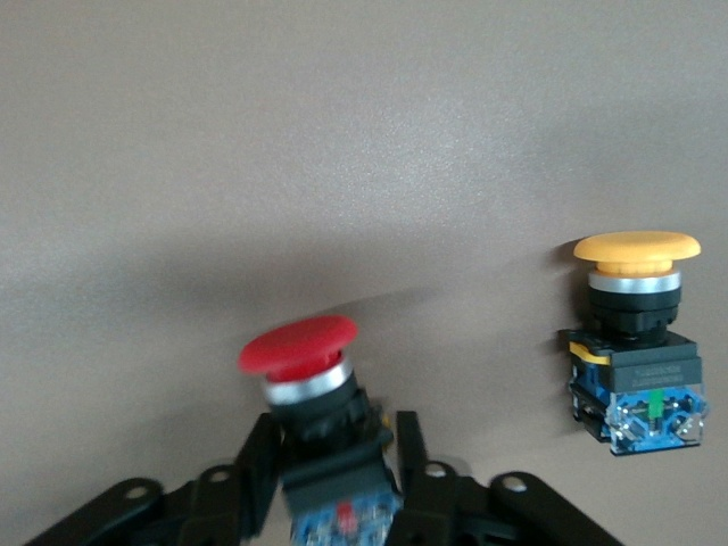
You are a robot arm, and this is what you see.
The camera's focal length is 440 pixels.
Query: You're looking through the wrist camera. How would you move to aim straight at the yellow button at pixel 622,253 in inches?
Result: right 3.8 inches, up 2.7 inches
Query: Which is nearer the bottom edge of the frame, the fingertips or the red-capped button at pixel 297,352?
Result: the fingertips
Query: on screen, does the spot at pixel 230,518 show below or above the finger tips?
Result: below
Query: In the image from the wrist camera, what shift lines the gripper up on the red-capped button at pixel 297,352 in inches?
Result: left 0.4 inches, up 1.5 inches
